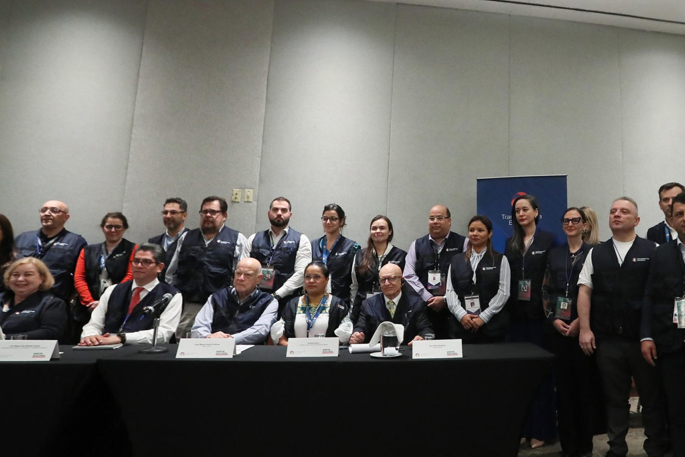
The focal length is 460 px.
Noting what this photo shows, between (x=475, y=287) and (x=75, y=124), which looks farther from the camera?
(x=75, y=124)

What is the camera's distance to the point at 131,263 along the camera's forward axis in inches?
142

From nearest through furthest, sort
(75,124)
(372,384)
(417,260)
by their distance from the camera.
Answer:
1. (372,384)
2. (417,260)
3. (75,124)

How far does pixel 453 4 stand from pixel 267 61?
2.02 metres

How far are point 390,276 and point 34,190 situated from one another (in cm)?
355

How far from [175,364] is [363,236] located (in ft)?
8.89

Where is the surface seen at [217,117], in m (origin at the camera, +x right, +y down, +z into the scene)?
(-1.22, -1.08, 4.50)

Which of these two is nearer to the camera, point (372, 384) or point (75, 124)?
point (372, 384)

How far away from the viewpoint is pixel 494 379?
2.09 m

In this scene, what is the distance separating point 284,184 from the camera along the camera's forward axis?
14.7 ft

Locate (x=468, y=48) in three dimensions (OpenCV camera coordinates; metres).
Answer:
(1.33, -1.89, 4.83)

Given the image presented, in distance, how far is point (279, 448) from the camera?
2.05 meters

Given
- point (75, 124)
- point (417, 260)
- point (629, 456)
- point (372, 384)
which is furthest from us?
point (75, 124)

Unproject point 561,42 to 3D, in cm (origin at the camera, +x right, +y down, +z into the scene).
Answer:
(236, -200, 493)

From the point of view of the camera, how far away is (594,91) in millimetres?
4896

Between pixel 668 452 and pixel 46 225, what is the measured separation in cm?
467

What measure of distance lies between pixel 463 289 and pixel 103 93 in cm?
388

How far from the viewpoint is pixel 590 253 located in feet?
8.77

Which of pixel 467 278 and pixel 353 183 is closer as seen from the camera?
pixel 467 278

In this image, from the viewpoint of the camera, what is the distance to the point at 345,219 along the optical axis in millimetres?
4402

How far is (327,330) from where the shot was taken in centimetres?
284

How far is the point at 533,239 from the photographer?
317 centimetres

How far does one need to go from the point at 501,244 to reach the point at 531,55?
2200mm
